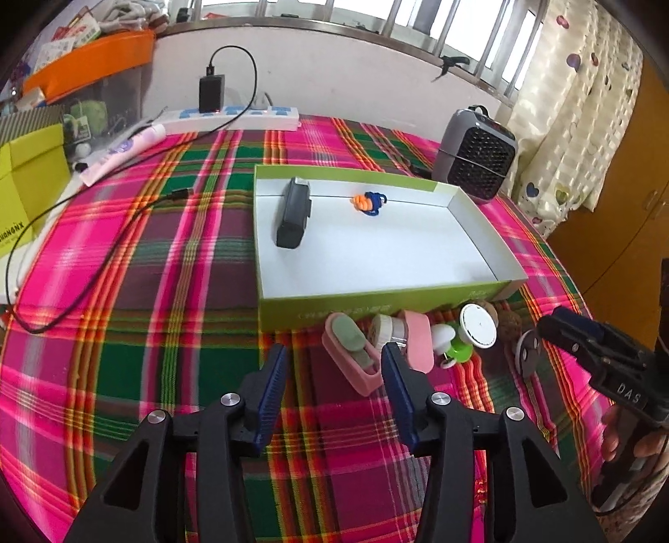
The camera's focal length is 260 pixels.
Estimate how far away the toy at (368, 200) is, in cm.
26.0
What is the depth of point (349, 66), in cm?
41.2
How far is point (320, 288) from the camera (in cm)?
18.1
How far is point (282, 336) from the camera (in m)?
0.154
